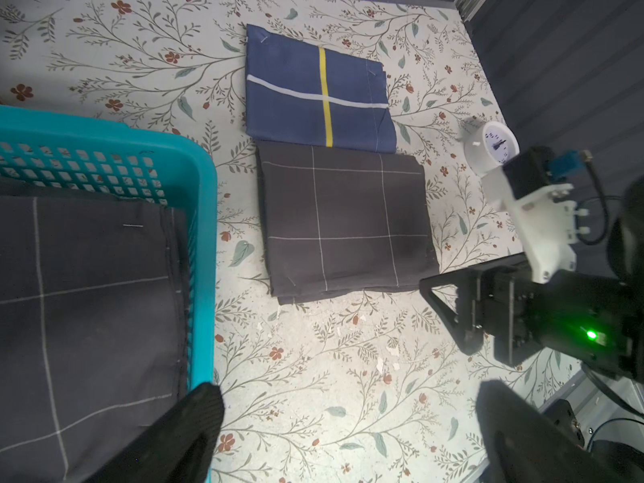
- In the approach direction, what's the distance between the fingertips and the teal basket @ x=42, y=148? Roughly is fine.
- 14 centimetres.
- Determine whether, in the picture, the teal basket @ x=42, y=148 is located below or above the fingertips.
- Above.
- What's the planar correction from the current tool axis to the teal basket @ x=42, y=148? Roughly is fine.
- Left 22 centimetres; up 6 centimetres.
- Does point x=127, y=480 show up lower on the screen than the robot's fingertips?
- Yes.
